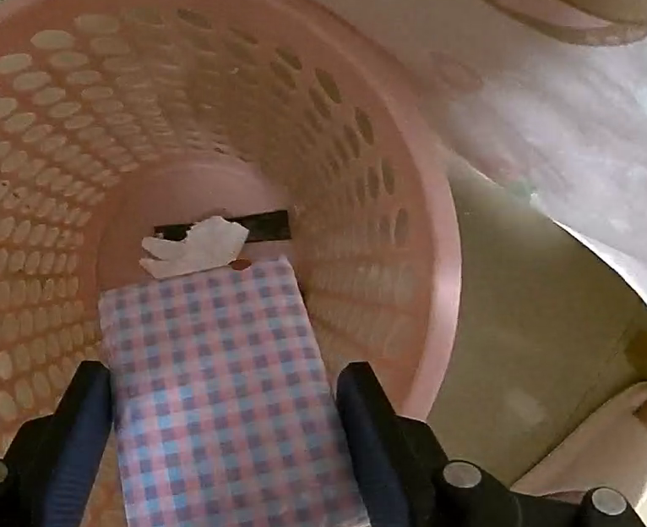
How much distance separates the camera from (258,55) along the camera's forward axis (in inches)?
8.24

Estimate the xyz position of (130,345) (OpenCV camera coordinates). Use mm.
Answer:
(-46, 20, 119)

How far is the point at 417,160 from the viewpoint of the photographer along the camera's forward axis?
0.174 meters

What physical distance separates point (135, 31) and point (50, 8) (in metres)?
0.043

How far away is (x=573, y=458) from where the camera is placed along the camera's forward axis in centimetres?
38.0

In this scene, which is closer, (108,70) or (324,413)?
(324,413)

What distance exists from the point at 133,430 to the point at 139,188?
0.291 m

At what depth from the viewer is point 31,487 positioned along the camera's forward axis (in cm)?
6.9

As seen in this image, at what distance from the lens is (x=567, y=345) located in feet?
1.343

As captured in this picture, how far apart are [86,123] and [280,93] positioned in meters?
0.116

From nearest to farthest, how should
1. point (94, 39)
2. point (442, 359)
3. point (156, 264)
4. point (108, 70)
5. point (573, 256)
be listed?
point (442, 359) → point (94, 39) → point (108, 70) → point (156, 264) → point (573, 256)

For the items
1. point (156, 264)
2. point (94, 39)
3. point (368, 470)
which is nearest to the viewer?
point (368, 470)

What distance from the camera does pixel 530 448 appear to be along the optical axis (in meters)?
0.408

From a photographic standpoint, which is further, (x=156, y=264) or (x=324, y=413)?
(x=156, y=264)

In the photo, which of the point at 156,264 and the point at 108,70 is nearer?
the point at 108,70

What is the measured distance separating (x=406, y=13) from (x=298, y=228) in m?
0.260

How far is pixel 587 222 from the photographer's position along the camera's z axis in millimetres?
173

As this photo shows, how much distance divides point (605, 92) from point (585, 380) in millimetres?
387

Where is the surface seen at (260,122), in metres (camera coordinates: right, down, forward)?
(-0.034, -0.079, 0.282)

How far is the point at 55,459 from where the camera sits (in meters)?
0.077

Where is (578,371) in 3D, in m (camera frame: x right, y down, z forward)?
(0.227, 0.094, 0.411)

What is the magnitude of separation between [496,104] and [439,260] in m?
0.057

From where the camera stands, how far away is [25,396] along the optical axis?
0.238m
